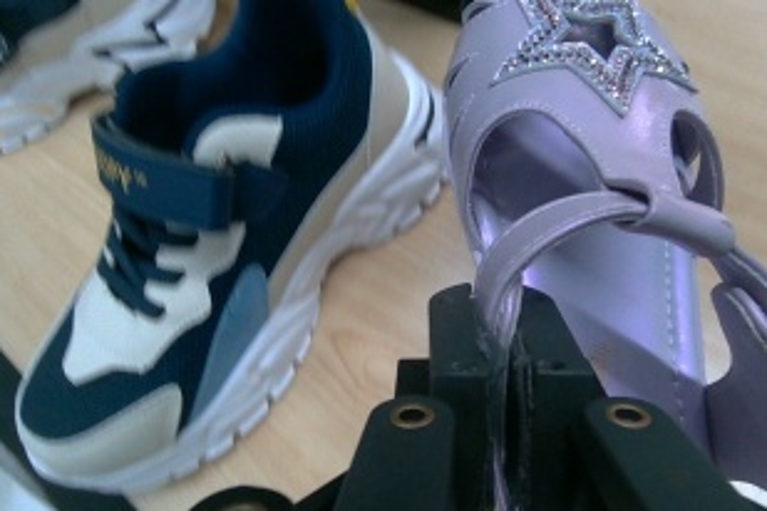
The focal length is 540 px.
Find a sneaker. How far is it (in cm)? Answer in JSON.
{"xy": [271, 145], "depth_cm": 17.4}
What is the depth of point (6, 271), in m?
0.29
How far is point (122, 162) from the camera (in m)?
0.16
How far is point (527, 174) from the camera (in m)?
0.13
